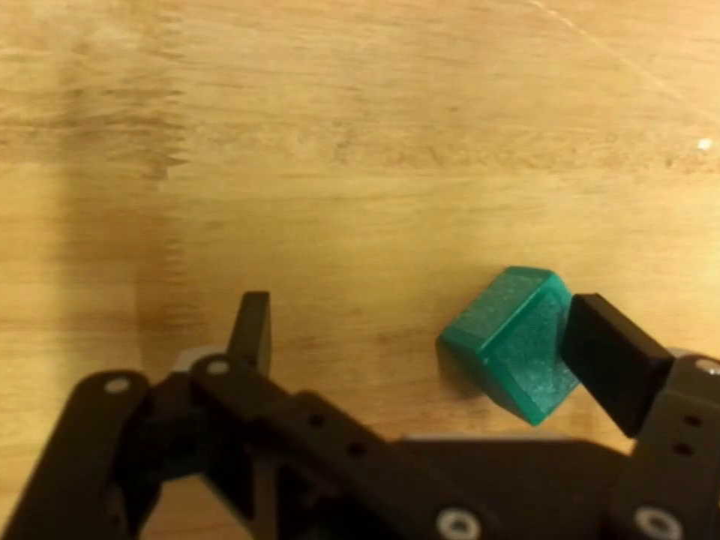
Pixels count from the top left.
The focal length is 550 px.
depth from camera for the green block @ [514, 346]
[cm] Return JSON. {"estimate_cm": 16.5}
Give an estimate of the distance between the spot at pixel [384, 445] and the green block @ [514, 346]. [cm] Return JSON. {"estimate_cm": 9.0}
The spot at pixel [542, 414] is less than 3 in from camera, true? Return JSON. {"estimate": false}
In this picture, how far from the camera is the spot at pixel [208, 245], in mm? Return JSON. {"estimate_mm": 161}
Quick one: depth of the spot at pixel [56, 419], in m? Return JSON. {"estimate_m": 0.158}
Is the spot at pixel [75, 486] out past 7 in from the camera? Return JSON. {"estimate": false}
